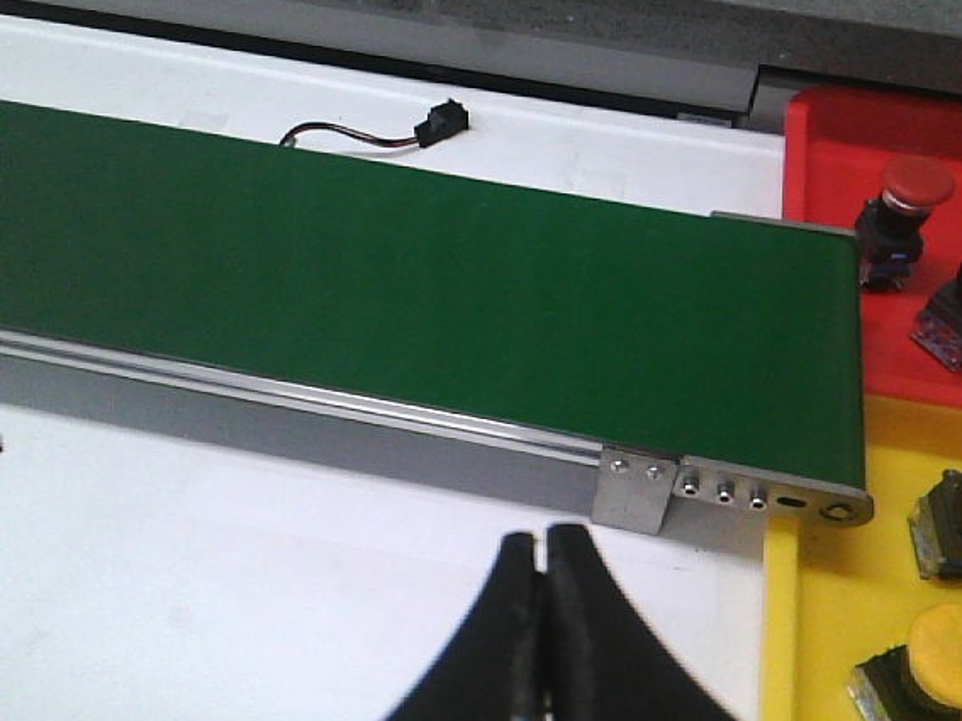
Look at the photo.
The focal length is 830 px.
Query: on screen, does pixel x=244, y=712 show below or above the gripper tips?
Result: below
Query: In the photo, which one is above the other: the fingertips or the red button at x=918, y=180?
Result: the red button at x=918, y=180
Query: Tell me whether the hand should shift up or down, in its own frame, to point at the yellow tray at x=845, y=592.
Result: down
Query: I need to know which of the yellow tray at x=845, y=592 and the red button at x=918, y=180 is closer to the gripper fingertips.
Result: the yellow tray
